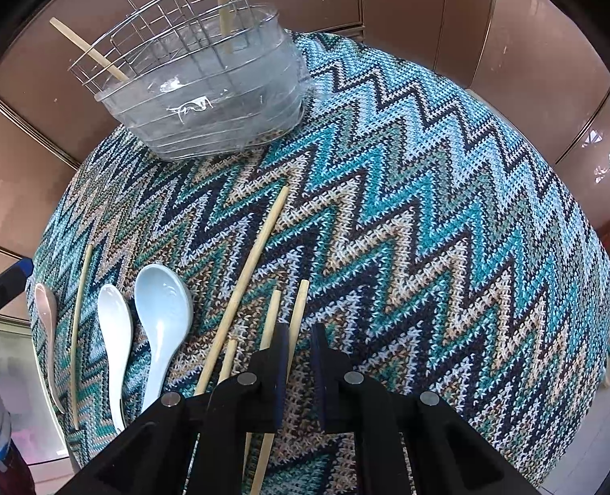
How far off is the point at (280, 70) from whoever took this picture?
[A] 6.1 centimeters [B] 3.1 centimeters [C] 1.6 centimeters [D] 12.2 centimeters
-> D
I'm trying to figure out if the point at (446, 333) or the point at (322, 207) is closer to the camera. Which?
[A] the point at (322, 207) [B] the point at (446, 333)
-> B
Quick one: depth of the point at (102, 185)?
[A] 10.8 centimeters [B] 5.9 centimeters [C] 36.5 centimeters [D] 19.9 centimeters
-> D
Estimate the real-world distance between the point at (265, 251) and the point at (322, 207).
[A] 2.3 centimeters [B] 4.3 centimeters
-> B
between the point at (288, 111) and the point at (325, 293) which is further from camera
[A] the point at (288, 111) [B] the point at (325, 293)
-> A
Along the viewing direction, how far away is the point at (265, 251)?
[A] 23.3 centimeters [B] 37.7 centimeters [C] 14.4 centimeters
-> C
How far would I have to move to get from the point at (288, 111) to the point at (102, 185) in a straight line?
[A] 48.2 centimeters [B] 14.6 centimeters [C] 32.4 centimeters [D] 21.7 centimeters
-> D
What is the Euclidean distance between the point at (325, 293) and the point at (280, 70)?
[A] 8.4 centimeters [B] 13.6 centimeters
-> B
